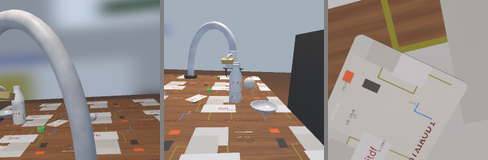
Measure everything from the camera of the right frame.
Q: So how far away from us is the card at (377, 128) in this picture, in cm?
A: Approximately 15.2cm
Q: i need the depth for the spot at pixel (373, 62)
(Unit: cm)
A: Approximately 14.2cm
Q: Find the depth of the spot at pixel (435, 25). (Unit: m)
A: Approximately 0.139m
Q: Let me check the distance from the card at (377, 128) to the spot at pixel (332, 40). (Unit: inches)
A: Approximately 1.8in
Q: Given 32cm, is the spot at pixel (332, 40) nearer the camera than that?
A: Yes
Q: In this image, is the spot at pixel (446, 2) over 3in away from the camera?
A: Yes
